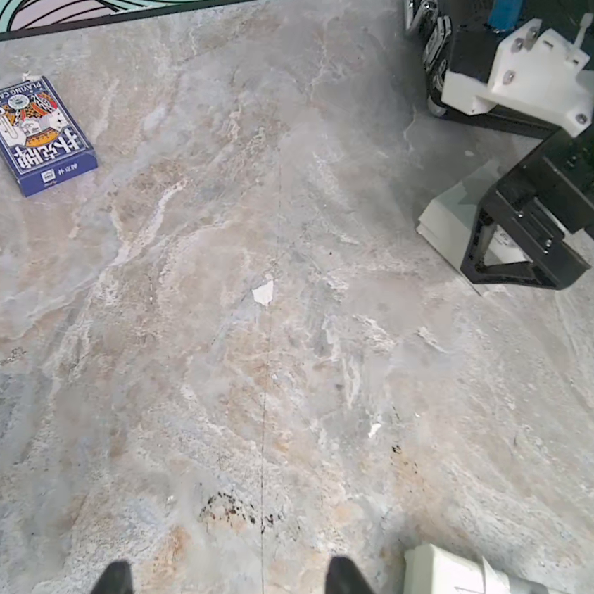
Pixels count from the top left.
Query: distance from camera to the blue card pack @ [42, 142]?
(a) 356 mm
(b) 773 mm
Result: a
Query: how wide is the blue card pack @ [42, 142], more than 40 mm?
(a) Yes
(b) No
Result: a
